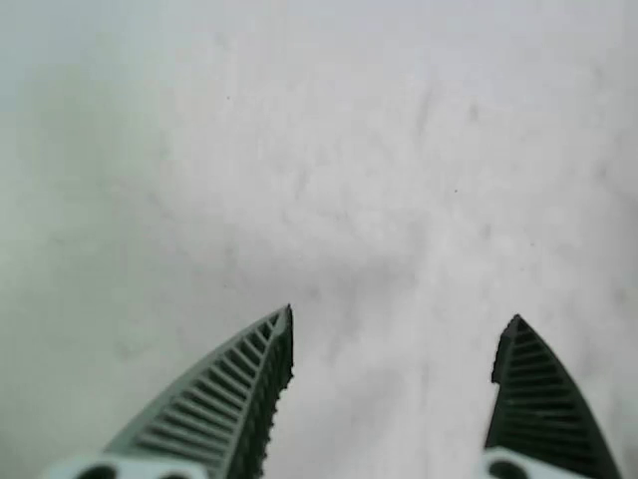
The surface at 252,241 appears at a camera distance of 15.5 centimetres.
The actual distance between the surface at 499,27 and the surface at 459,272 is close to 8.4 centimetres.
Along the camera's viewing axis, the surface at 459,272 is 14.9 centimetres out.
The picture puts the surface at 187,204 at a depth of 15.7 centimetres.
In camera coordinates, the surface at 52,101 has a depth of 16.6 centimetres.
